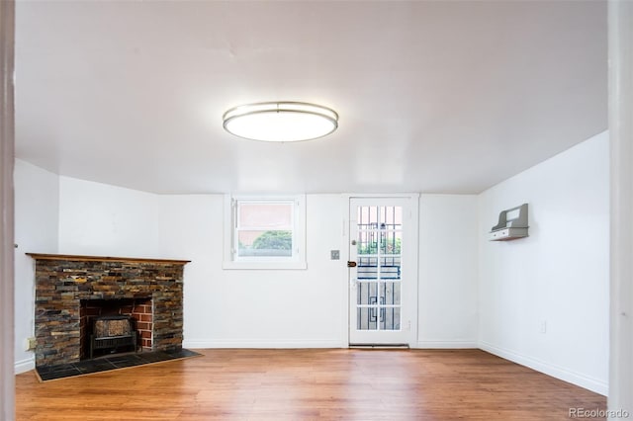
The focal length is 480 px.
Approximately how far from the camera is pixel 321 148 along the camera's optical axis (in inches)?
160

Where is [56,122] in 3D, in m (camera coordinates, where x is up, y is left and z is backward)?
(0.60, 1.76, -3.26)

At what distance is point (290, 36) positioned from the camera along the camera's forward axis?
200 centimetres

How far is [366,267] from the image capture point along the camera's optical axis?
6570 mm

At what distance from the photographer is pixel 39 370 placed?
467 cm

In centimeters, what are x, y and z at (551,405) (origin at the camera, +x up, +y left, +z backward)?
(-149, -179, -367)

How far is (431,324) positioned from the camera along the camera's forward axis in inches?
255

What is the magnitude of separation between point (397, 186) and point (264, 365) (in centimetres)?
264

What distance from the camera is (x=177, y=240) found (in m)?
6.61

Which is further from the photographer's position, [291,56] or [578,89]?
[578,89]

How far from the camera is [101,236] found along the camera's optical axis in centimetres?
584

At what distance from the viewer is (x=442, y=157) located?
435cm

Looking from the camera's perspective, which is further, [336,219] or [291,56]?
[336,219]

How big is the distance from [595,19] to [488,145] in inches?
82.8

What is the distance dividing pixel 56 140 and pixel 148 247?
2870mm

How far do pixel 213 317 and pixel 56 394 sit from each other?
2.61 m

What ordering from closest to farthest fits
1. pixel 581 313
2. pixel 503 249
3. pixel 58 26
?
pixel 58 26
pixel 581 313
pixel 503 249

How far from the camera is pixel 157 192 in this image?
6438 millimetres

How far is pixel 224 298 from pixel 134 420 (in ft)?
10.4

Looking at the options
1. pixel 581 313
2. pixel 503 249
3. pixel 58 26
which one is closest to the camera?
pixel 58 26

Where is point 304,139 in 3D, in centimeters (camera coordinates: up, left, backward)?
(49, 9, -334)

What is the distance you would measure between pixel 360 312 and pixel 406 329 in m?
0.64

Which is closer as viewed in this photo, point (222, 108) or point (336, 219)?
point (222, 108)
